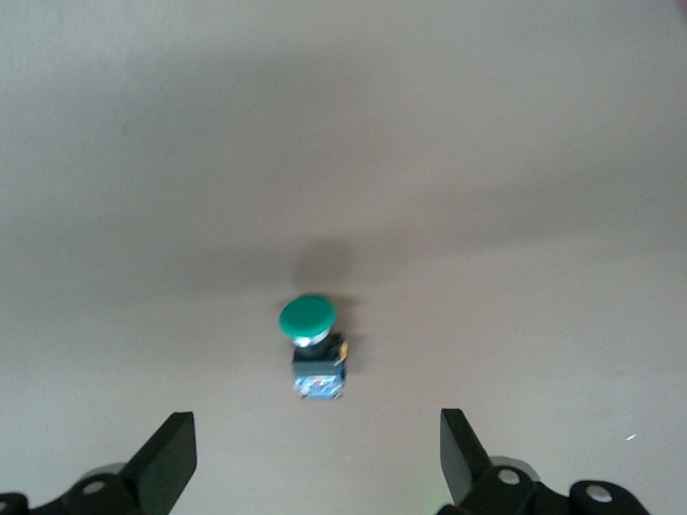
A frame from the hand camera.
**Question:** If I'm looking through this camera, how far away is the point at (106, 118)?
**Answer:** 239 mm

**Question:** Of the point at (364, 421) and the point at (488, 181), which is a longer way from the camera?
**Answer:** the point at (364, 421)

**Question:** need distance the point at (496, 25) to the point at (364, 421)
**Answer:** 312 mm

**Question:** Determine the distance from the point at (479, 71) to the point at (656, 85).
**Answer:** 88 mm

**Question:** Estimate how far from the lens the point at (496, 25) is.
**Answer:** 198 mm

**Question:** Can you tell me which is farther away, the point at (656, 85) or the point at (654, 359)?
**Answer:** the point at (654, 359)

